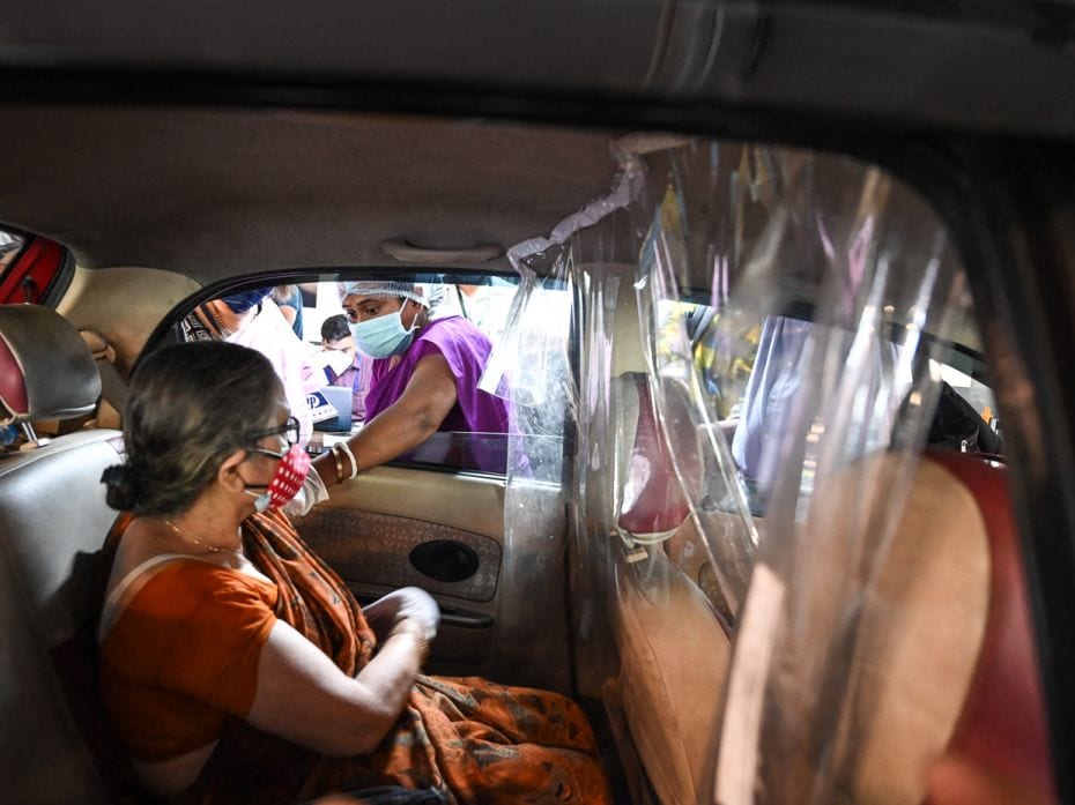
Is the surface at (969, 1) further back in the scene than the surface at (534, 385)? no
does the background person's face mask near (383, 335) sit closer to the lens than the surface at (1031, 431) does no
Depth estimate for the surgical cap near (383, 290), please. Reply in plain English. Seen from the camera, the surgical cap near (383, 290) lies at a depth of 7.3 ft.
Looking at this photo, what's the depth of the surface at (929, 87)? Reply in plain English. Seen from the camera, the surface at (929, 87) lies at a depth of 2.7 ft.
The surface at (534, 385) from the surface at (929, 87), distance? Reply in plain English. Measured in 3D, the distance from the surface at (534, 385) to the surface at (929, 87) is 4.1 ft.
